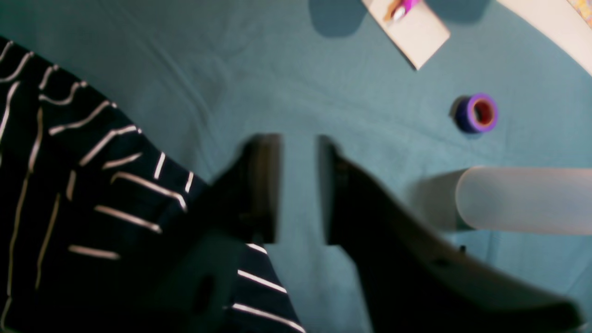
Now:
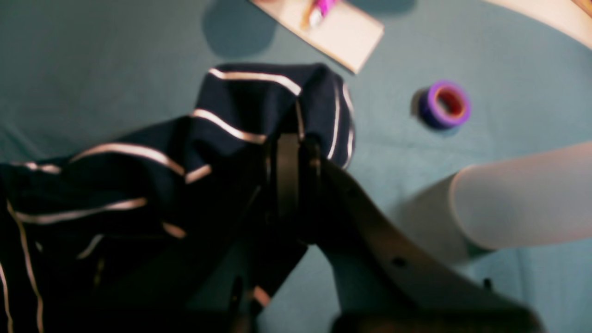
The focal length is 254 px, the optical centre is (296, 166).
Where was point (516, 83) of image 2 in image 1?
[541, 108]
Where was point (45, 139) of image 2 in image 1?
[191, 72]
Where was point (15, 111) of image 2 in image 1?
[171, 44]
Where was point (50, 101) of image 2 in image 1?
[195, 42]
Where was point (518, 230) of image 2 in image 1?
[499, 218]
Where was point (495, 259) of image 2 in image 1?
[474, 234]
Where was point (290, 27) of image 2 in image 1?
[375, 17]
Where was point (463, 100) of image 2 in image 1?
[493, 113]
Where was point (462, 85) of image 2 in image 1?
[497, 100]
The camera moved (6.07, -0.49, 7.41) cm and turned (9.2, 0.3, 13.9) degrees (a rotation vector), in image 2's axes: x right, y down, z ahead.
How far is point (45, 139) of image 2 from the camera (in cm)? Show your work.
Same point in image 1: (191, 72)
Lens distortion: small
Corrected for the turn = (191, 72) rotated by (-9.2, -0.3, -13.9) degrees = (179, 142)
Shift in x = 179 - 45 = 134 px
Pixels from centre = 179 - 296 = -117 px
Depth = (focal length * move right - pixels from centre * move ahead) / shift = (254 * 6.07 - (-117) * 7.41) / 134 = (1541.78 - (-866.97)) / 134 = 2408.75 / 134 = 18.0 cm
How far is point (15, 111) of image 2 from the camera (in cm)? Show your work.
Same point in image 1: (171, 44)
Lens distortion: too large to triangulate
Estimated depth: about 17.7 cm
